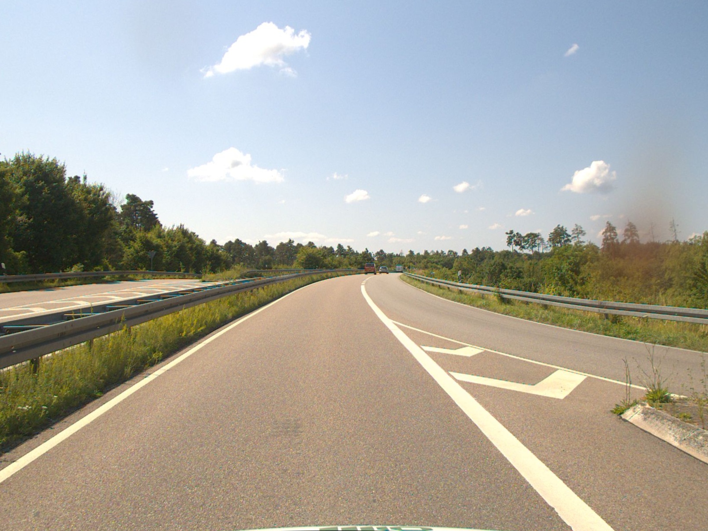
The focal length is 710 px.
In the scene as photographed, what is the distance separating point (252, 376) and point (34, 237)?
4266 centimetres

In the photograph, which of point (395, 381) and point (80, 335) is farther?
point (395, 381)

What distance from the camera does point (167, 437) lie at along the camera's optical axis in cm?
617

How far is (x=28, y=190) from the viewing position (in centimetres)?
4811

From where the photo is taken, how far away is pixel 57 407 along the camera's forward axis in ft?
22.9

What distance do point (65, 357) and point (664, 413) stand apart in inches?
260

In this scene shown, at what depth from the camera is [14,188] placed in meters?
39.4

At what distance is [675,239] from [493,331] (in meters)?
50.0

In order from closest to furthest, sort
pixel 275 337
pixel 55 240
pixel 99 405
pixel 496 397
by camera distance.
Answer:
pixel 99 405, pixel 496 397, pixel 275 337, pixel 55 240

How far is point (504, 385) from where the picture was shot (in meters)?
9.19

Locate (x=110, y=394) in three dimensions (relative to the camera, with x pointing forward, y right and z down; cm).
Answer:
(814, -279, 141)

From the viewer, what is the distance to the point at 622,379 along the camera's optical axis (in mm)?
9753

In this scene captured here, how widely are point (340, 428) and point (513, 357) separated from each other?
600 cm

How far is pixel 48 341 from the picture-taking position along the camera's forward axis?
7.89 meters

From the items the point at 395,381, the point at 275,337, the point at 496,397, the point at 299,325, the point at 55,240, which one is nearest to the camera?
the point at 496,397

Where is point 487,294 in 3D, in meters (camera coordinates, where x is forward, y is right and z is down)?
(31.26, 5.82, 1.20)

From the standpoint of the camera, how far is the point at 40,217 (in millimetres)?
48109

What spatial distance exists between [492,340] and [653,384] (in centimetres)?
555

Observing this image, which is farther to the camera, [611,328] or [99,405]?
[611,328]

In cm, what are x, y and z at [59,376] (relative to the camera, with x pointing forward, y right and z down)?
(824, -343, 123)

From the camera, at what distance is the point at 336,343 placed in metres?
13.7

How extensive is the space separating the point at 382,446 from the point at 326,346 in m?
7.33
